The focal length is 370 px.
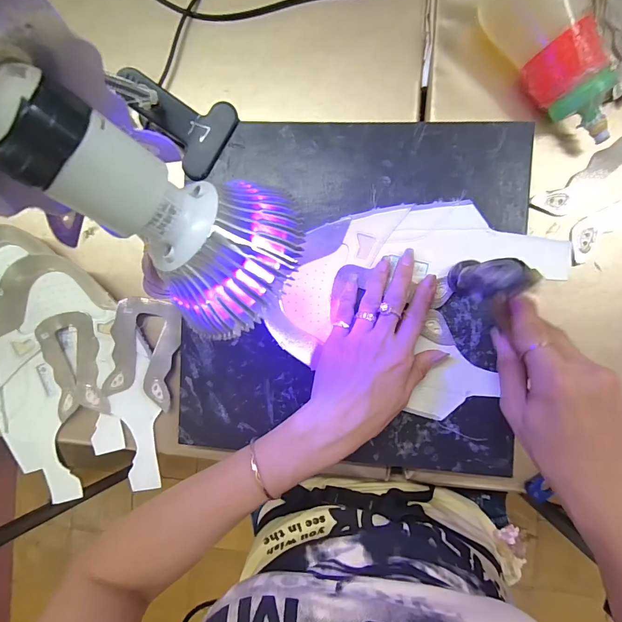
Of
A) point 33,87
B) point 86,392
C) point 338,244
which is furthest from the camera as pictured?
point 86,392

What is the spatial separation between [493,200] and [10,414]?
1.708ft

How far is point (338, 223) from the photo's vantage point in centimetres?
32.1

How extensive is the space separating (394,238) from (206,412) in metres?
0.24

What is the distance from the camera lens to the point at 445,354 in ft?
1.04

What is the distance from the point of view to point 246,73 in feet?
1.24

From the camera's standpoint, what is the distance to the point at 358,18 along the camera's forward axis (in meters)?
0.37

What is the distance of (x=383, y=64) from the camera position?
1.220 ft

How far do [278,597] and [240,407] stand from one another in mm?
171

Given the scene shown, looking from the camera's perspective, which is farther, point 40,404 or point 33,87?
point 40,404

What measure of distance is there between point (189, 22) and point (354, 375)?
0.38 meters

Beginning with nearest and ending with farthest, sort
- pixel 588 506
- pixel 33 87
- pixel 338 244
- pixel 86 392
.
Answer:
pixel 33 87, pixel 588 506, pixel 338 244, pixel 86 392

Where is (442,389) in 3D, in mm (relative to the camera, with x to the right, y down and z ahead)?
(116, 70, 328)

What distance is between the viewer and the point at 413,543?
0.30 meters

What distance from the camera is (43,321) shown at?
374 mm

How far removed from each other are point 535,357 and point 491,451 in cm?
11.8

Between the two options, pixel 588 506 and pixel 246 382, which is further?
pixel 246 382

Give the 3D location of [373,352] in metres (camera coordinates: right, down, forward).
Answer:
(0.048, 0.033, 0.286)

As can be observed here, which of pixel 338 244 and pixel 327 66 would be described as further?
pixel 327 66

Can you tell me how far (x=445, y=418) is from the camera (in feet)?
1.07

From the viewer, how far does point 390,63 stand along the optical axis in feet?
1.22

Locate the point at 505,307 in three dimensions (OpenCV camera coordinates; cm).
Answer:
(14.2, -0.1, 27.6)

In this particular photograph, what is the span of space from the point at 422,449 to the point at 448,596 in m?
0.13
